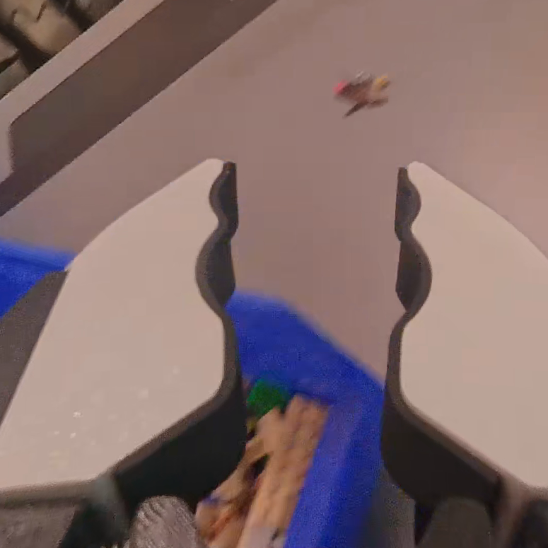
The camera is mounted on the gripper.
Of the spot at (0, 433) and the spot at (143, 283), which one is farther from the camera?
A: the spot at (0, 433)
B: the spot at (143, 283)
B: the spot at (143, 283)

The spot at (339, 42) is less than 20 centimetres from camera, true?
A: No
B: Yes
A: No

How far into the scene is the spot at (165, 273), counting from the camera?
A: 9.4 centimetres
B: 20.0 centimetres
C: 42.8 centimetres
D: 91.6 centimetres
A: 9.4 centimetres

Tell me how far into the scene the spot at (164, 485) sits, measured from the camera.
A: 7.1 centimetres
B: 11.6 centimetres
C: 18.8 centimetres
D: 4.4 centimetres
A: 7.1 centimetres

